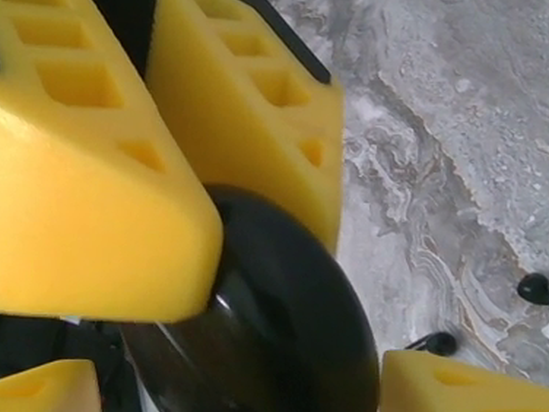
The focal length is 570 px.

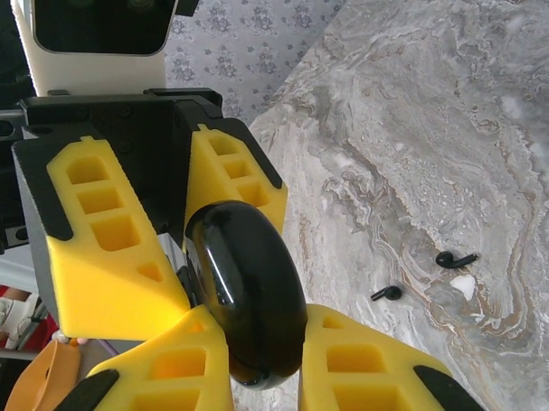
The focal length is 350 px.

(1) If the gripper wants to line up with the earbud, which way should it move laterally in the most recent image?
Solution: right
